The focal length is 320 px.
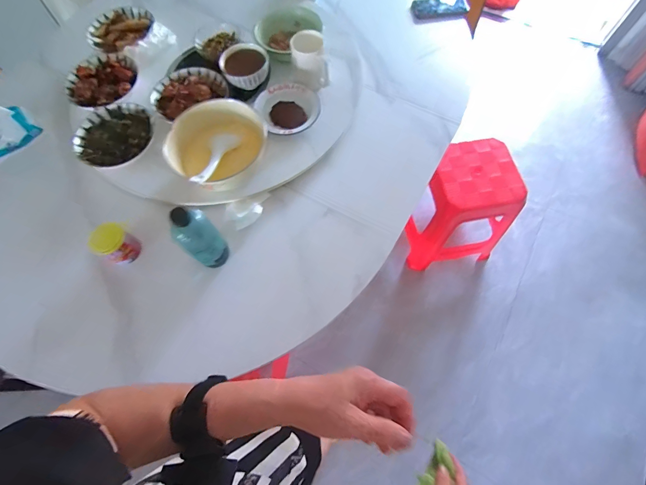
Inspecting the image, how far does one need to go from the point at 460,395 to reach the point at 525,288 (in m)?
0.567

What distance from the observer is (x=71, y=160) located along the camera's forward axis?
0.765 m

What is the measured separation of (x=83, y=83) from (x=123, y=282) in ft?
1.668

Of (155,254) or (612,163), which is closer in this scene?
(155,254)

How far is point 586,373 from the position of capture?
4.306 feet

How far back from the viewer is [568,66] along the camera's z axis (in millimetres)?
2007

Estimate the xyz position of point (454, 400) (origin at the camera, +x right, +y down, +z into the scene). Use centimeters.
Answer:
(53.4, 64.2, 130.0)

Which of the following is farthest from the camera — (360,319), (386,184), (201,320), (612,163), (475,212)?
(612,163)

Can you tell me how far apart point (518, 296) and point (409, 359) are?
1.874 feet

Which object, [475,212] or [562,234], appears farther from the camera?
[562,234]

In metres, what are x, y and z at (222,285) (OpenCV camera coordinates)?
(-0.206, 0.087, 0.654)

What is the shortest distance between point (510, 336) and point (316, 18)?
53.97 inches

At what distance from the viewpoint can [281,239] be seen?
2.239 ft

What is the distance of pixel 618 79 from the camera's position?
1.944 meters

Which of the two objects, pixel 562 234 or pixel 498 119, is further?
pixel 498 119

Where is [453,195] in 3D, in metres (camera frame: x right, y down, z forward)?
(0.454, -0.162, 1.118)

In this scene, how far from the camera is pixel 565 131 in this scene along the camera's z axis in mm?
1771

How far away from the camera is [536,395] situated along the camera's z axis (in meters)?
1.296

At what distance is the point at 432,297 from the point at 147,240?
114.5cm

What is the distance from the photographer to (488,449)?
4.066 ft

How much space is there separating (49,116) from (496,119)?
1.922m

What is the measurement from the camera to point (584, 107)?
1.850 metres

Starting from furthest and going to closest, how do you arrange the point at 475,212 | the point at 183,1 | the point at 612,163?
the point at 612,163 > the point at 475,212 > the point at 183,1
